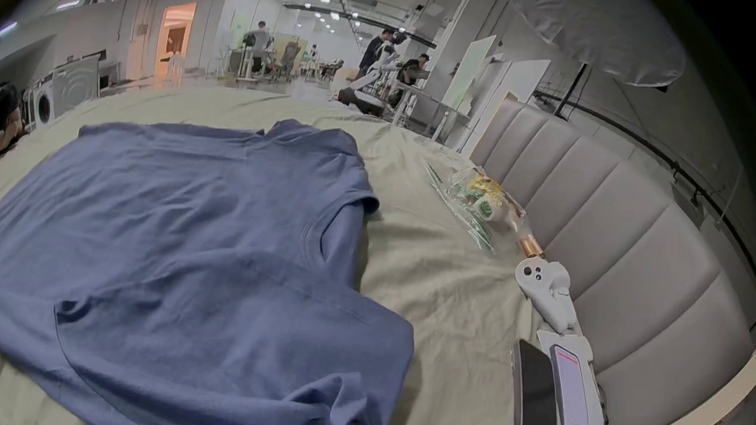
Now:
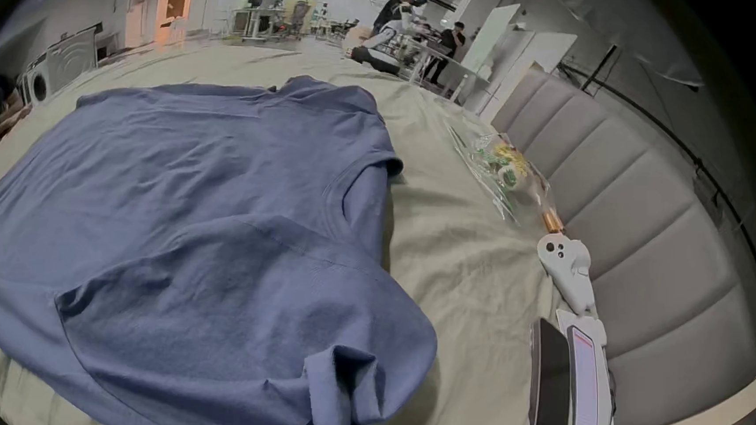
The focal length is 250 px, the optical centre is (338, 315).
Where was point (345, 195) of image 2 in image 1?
[323, 232]
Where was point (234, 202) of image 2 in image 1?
[221, 238]
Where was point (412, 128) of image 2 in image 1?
[390, 168]
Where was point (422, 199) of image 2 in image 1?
[398, 233]
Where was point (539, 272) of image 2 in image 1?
[518, 296]
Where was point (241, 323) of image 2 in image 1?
[223, 348]
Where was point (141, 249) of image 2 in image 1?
[134, 276]
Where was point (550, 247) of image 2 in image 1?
[527, 271]
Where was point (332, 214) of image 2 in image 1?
[310, 250]
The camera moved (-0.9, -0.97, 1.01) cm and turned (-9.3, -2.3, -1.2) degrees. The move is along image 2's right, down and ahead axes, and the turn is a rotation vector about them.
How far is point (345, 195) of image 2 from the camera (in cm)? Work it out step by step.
Match in image 1: (323, 232)
Lens distortion: too large to triangulate
Depth by eye ≈ 21.1 cm
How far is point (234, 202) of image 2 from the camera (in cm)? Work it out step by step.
Match in image 1: (221, 238)
Lens distortion: too large to triangulate
Depth by eye ≈ 17.8 cm
